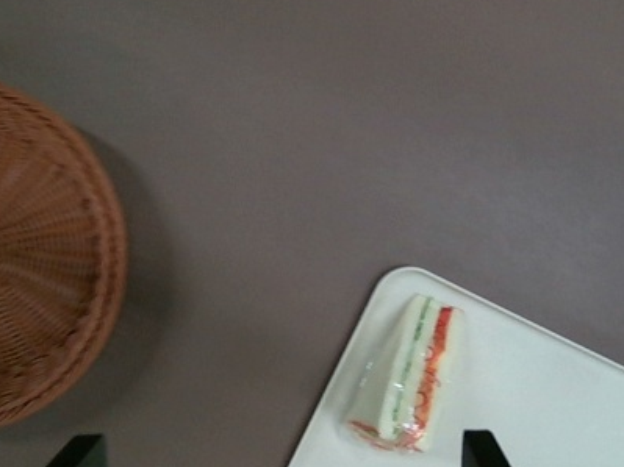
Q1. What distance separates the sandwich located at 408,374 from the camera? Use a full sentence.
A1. The sandwich located at 408,374 appears at a camera distance of 52.5 centimetres.

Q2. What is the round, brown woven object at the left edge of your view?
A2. It is a wicker basket.

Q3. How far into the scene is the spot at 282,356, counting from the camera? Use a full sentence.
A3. The spot at 282,356 sits 57.1 centimetres from the camera.

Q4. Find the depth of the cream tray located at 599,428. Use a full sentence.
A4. From the viewpoint of this photo, the cream tray located at 599,428 is 55.6 centimetres away.

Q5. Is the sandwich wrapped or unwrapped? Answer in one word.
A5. Wrapped

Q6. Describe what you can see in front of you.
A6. I see a plain grey surface with part of a round brown wicker basket on the left and a white tray at the lower right. A wrapped sandwich with red and green layers of filling lies on the tray. The dark tips of my gripper show at the bottom edge.

